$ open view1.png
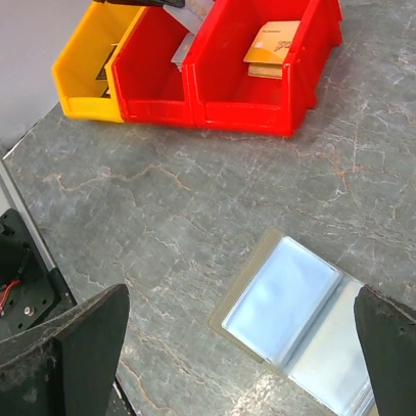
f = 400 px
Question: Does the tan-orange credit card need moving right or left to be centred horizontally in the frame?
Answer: left

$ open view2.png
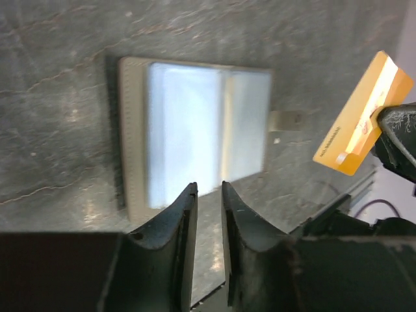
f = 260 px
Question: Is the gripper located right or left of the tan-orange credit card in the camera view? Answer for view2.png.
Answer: left

